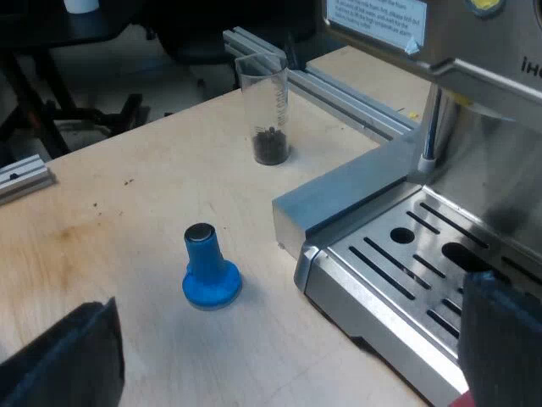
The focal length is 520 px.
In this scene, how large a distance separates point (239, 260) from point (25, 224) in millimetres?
237

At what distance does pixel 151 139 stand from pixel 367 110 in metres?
0.267

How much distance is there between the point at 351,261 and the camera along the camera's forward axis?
0.394m

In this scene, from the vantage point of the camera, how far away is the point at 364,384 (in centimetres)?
38.1

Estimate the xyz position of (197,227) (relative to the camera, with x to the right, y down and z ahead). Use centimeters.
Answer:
(-6.6, 1.2, 41.8)

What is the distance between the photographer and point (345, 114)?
0.635 m

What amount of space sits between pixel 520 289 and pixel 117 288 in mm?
331

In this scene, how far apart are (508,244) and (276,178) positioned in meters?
0.256

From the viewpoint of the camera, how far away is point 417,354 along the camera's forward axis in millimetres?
339

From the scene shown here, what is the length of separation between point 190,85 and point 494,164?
2013 mm

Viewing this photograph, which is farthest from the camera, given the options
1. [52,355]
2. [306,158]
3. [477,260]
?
[306,158]

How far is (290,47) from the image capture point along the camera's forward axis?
69.7 centimetres

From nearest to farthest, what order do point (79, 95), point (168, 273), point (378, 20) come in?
point (378, 20) < point (168, 273) < point (79, 95)

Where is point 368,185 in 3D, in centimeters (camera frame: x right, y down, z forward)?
(8.2, -2.5, 47.0)

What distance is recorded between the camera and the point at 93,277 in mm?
481

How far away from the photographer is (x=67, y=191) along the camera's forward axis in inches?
22.86

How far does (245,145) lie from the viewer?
0.623m

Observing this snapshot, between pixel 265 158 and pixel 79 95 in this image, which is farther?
pixel 79 95

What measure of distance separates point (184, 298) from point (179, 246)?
6.7cm

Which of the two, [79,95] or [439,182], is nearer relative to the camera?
[439,182]

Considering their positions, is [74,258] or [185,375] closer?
[185,375]

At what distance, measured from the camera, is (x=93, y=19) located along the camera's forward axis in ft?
3.695

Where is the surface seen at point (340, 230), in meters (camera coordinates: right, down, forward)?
(0.050, 0.014, 0.426)
